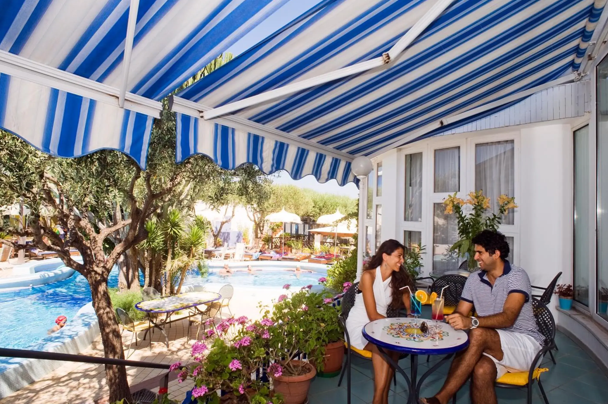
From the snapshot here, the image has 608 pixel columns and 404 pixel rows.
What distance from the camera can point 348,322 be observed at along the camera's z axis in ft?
10.9

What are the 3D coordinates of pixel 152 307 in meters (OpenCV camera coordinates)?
(-3.12, 2.17, 8.18)

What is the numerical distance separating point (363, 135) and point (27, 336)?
1170cm

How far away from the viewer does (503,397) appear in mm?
3330

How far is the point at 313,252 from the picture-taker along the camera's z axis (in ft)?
84.9

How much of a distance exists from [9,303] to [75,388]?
9.31m

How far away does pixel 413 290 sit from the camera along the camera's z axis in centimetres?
366

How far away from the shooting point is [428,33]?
3202 mm

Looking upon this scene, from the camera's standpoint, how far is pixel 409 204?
7.36m

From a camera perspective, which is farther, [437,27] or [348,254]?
[348,254]

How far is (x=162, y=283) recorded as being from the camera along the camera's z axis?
39.8ft

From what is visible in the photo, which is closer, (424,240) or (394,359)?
(394,359)

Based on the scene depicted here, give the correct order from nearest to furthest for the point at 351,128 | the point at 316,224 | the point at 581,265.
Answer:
the point at 351,128
the point at 581,265
the point at 316,224

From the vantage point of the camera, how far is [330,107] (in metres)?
4.00

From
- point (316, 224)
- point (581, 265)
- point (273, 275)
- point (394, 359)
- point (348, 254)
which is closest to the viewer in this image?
point (394, 359)

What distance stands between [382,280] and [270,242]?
25256 millimetres

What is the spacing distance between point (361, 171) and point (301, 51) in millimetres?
2641

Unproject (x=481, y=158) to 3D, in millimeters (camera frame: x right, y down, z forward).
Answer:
(2974, -730, 6528)

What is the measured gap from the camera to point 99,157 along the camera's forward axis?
517cm

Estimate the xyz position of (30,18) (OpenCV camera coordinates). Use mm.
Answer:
(-1476, -992, 2139)

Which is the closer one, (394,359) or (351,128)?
(394,359)

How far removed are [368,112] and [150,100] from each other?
2.38 m

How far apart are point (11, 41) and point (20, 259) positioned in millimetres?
19865
